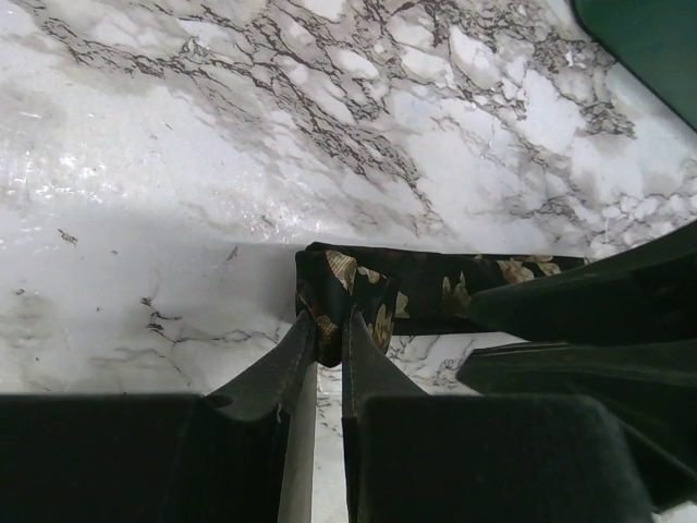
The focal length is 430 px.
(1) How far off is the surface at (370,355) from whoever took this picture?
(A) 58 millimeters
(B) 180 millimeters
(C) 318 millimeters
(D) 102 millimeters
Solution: (D)
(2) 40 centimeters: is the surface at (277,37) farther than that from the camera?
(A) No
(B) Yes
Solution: (A)
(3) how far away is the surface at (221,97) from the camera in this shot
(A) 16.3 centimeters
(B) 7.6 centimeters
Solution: (A)
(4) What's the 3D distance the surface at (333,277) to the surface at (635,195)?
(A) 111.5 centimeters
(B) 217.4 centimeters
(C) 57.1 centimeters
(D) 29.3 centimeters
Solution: (D)
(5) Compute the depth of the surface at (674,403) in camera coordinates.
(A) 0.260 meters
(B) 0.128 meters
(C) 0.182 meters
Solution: (B)
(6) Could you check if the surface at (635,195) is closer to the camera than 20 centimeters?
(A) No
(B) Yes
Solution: (A)
